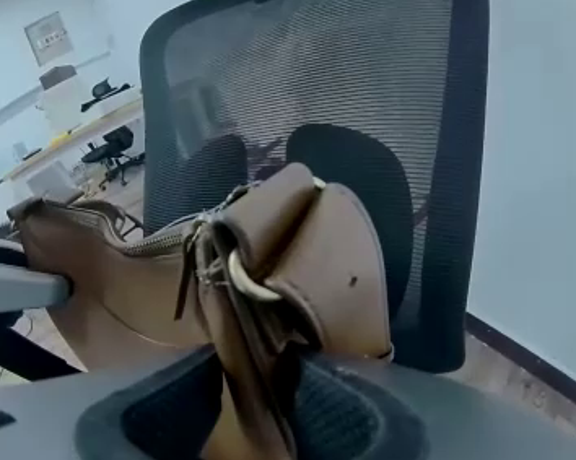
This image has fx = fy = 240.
> depth of point <74, 119>
(Unit: inches) Answer in JSON.
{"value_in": 36.0}
> Need depth of point <244, 374> from the camera. (Unit: inches) Answer in JSON.
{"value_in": 3.8}
> camera distance: point <249, 369> less than point <231, 168>? Answer in JSON.
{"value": true}
> Camera-to-point <236, 285> range? (Unit: inches) Answer in JSON.
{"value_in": 3.7}
